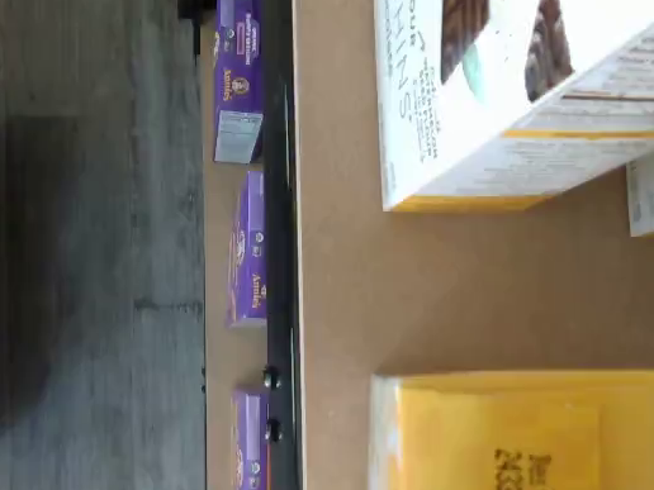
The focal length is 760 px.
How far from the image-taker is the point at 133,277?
954 millimetres

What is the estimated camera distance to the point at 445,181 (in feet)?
0.725

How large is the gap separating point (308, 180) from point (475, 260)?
0.216ft

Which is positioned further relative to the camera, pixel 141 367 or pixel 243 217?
pixel 141 367

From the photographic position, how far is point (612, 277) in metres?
0.281

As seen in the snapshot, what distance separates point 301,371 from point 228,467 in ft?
2.156

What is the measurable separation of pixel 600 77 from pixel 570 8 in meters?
0.014

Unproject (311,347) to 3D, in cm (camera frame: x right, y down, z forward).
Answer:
(-0.5, 3.5, 25.6)

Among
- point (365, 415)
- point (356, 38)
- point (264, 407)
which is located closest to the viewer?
point (365, 415)

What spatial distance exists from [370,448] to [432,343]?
0.044 metres

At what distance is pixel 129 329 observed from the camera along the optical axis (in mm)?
942

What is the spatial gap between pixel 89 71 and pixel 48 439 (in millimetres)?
458

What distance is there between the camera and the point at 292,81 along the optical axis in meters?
0.278

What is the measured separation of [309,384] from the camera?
0.254 m

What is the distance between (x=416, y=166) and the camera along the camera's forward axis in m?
0.229

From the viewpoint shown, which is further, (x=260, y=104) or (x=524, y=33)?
(x=260, y=104)

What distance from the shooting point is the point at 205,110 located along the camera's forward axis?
37.03 inches

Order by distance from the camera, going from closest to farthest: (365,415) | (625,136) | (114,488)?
(625,136), (365,415), (114,488)

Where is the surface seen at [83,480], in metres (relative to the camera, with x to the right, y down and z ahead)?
(-0.289, 0.280, 0.904)

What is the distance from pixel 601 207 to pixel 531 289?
4.2 centimetres

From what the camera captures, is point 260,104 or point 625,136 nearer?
point 625,136

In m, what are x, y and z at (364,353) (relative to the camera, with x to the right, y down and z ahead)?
(0.013, 0.037, 0.259)

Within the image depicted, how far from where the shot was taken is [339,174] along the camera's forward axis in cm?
26.7
